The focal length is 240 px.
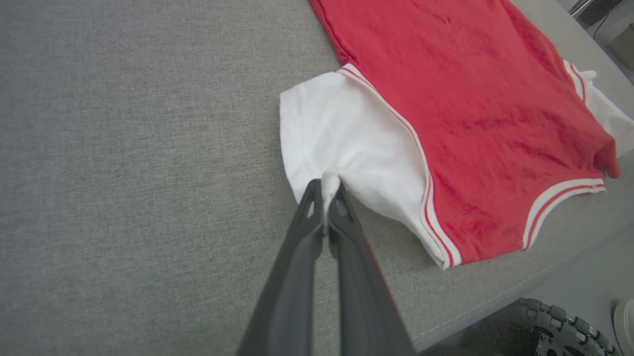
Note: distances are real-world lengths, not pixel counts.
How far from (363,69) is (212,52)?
0.12 metres

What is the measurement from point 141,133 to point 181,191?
45 millimetres

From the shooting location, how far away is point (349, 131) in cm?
16.8

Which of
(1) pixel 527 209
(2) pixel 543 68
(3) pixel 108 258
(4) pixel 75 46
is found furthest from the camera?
(2) pixel 543 68

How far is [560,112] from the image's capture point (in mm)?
241

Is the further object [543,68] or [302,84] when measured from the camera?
[543,68]

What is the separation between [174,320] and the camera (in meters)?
0.12

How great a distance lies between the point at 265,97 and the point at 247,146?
0.04m

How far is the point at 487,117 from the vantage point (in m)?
0.22

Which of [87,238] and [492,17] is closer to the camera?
[87,238]

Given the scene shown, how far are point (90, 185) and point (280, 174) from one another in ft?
0.35

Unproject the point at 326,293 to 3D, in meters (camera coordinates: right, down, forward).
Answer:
(0.007, 0.075, 0.145)

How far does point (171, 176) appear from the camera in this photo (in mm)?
142

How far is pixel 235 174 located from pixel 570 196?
31.4 centimetres

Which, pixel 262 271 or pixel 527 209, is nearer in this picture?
pixel 262 271

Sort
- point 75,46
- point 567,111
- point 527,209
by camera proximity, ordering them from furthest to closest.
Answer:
point 567,111 → point 527,209 → point 75,46

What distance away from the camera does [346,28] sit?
0.709 ft

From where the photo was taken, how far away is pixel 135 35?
169 millimetres

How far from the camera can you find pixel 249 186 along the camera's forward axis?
0.15m

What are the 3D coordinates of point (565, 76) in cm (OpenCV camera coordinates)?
(30.5, -11.5, 27.8)

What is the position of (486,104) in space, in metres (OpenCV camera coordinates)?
(0.162, -0.062, 0.225)

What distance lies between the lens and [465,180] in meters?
0.19

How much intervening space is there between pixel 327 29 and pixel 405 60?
0.254 feet
